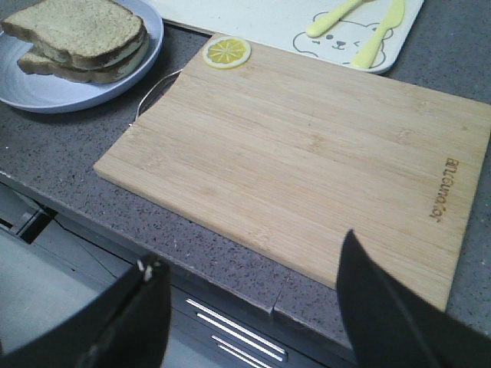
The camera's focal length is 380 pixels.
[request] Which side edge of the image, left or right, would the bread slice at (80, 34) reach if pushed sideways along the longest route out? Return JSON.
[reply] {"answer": "right"}
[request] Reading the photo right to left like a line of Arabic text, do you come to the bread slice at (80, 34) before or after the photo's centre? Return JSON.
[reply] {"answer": "after"}
